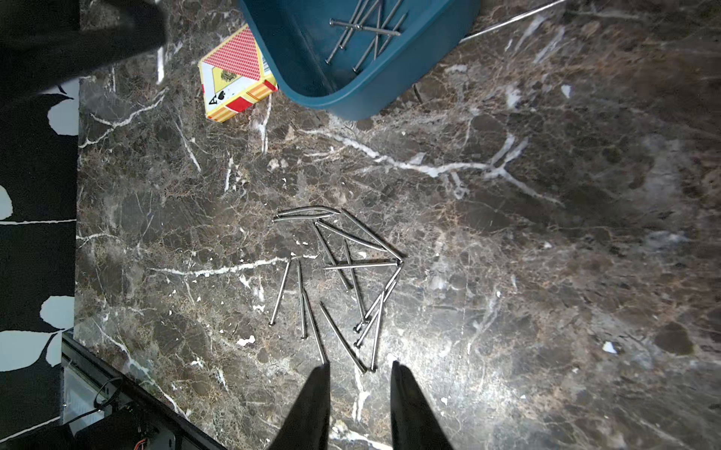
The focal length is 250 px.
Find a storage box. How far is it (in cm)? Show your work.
Position in the image: (239, 81)
Edge pixels: (214, 48), (248, 107)
Apparent size = √((248 - 214)² + (107 - 48)²) = 68 px
Actual size ≈ 7.3 cm
Depth = focal length × actual size / apparent size = 250 × 7.3 / 68 = 26.8 cm
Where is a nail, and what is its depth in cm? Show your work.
Position in the image: (271, 324)
Edge pixels: (271, 326), (290, 258)
Apparent size = √((290 - 271)² + (326 - 258)²) = 71 px
Actual size ≈ 7.6 cm
Depth = focal length × actual size / apparent size = 250 × 7.6 / 71 = 26.8 cm
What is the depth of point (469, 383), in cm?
19.5
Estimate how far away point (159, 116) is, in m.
0.364
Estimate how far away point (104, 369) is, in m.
0.448
